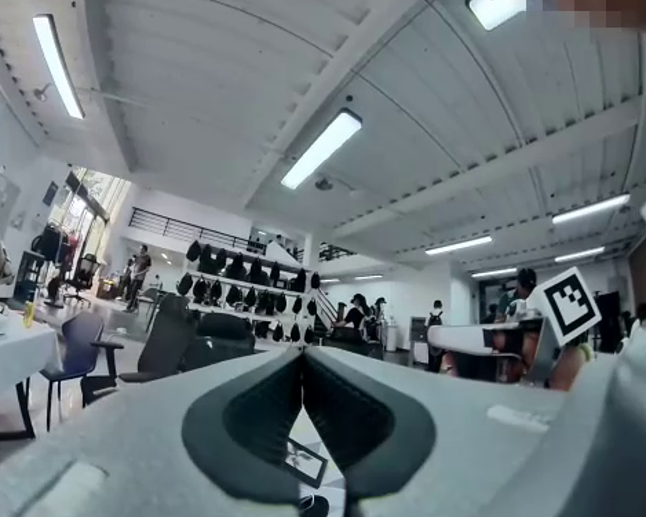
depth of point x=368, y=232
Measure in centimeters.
425.2cm.

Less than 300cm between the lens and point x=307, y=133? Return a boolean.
True

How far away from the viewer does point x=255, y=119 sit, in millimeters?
Somewhere near 1761mm.

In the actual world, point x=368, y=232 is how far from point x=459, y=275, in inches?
I'd say 112.4in.

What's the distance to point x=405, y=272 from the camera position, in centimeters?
560.9cm.

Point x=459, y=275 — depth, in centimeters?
It's roughly 495.0cm from the lens.

